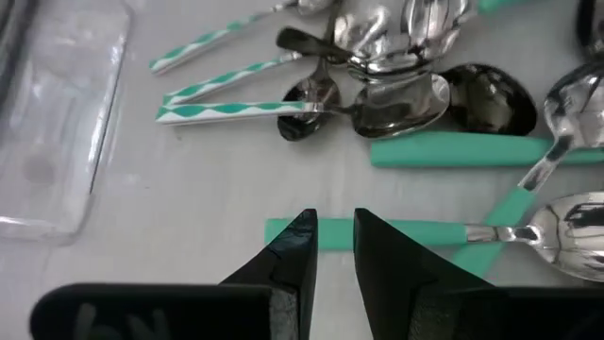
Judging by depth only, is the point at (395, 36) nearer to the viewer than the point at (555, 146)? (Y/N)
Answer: N.
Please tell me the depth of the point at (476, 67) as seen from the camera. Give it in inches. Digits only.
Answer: 6.6
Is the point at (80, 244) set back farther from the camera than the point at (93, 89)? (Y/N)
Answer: N.
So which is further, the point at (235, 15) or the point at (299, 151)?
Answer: point at (235, 15)
